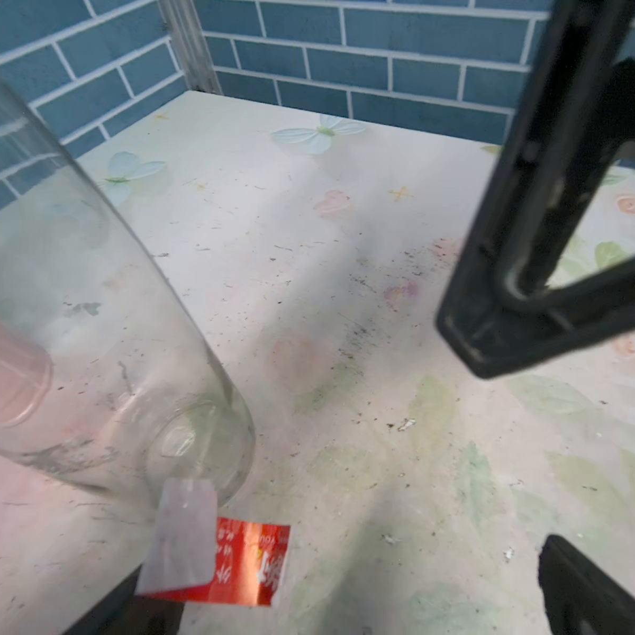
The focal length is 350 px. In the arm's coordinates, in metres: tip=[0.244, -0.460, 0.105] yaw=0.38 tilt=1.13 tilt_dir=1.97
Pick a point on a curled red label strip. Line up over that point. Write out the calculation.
Curled red label strip: pixel (224, 561)
Where the gripper would land: (372, 583)
Error right in the picture ≈ -0.033 m
Error up in the picture ≈ -0.005 m, after correcting for the viewing angle (in raw pixels, the point is above the landing spot)
Picture right, in the arm's axes = (cos(yaw), sin(yaw)) = (cos(0.38), sin(0.38)) = (0.929, 0.371)
Picture up, in the arm's axes = (-sin(yaw), cos(yaw)) = (-0.371, 0.929)
Move = error right · picture right + error up · picture up = -0.033 · (0.929, 0.371) + (-0.005) · (-0.371, 0.929) = (-0.029, -0.017) m
New position = tip + move = (0.244, -0.460) + (-0.029, -0.017) = (0.215, -0.477) m
Distance to move = √((-0.029)² + (-0.017)²) = 0.034 m
Lined up before moving (within 0.02 m)? 0.034 ≥ 0.02, so no
